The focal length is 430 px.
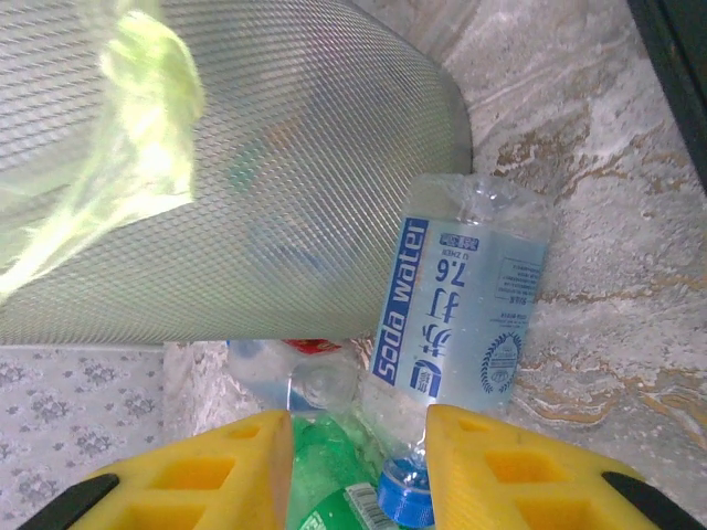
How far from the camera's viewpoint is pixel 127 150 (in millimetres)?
138

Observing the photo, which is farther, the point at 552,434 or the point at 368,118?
the point at 368,118

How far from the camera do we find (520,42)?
229mm

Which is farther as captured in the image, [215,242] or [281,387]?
[281,387]

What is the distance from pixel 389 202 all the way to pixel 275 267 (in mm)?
69

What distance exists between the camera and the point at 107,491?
0.195 feet

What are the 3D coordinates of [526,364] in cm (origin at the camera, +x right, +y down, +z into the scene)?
(8.0, 4.7, 20.1)

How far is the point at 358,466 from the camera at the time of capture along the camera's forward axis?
26.4 cm

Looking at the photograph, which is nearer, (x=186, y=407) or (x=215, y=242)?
(x=215, y=242)

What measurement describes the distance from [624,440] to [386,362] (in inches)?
3.88

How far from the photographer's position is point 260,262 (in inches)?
8.09

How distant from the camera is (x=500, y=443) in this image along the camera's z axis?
72 mm

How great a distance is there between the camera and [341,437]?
283 mm

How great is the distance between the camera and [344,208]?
0.214m

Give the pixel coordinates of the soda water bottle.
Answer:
(465, 298)

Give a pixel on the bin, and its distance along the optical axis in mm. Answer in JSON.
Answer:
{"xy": [276, 166], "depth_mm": 188}

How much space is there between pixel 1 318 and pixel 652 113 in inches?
10.56

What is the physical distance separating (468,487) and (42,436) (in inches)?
31.58

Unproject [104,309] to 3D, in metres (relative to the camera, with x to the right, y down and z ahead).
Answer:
(-0.109, 0.019, 0.186)
